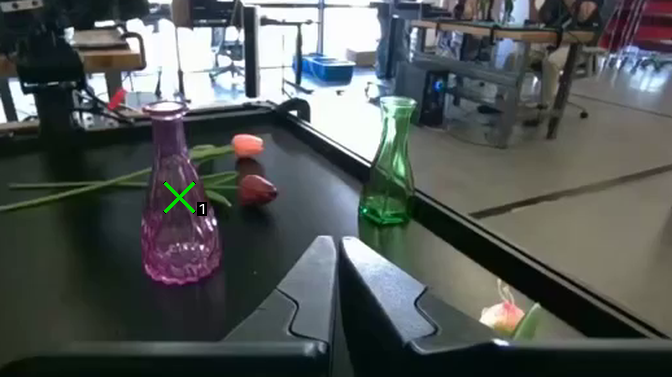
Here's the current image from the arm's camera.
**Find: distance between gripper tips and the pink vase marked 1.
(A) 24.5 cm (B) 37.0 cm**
(A)

